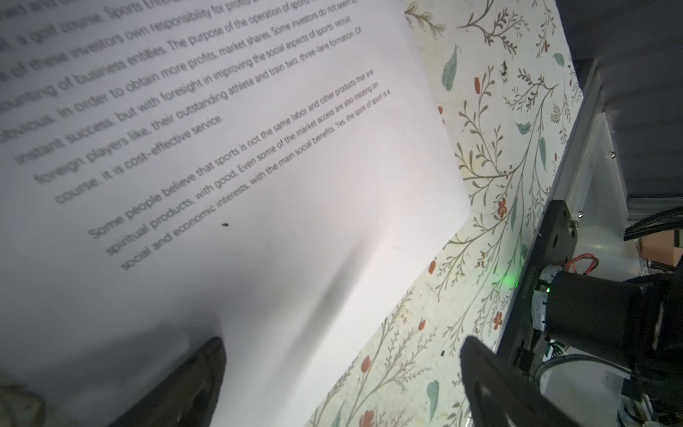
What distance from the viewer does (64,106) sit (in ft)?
0.238

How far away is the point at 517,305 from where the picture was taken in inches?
8.85

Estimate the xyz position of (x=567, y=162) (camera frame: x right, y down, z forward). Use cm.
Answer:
(26.3, -5.5, 27.8)

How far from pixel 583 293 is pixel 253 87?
28.9cm

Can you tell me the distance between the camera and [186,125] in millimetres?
89

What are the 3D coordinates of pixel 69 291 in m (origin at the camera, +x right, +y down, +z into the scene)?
(-0.085, 0.023, 0.075)

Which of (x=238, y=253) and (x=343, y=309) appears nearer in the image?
(x=238, y=253)

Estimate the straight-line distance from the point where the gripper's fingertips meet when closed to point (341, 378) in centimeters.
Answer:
4.7

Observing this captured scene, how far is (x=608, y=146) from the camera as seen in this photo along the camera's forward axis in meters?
0.353

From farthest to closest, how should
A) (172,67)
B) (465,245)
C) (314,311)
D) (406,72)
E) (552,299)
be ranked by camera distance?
(552,299) → (465,245) → (406,72) → (314,311) → (172,67)

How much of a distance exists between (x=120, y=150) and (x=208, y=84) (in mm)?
37

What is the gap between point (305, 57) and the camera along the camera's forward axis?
11.1 centimetres

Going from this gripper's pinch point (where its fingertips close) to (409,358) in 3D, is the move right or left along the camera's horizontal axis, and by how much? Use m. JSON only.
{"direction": "right", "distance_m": 0.045}

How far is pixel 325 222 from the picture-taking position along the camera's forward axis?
0.120 m

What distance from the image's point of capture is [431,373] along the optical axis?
167 millimetres

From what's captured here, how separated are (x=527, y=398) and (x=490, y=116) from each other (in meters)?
0.189

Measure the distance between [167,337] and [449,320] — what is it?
17.1 cm

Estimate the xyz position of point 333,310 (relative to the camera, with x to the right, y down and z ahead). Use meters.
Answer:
(-0.004, 0.047, 0.124)

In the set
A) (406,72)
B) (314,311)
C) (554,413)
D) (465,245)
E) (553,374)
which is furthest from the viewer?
(553,374)

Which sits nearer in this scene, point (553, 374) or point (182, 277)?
point (182, 277)

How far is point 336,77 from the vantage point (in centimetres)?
12.0

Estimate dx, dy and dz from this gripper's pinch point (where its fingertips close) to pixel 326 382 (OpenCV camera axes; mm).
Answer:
(-7, 31, 30)

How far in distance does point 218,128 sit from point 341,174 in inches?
2.28

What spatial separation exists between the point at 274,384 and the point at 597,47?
19.69 inches

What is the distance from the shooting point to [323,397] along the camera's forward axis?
0.404 feet

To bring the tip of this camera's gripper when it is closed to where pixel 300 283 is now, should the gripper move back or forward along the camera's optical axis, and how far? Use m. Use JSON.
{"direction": "forward", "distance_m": 0.020}
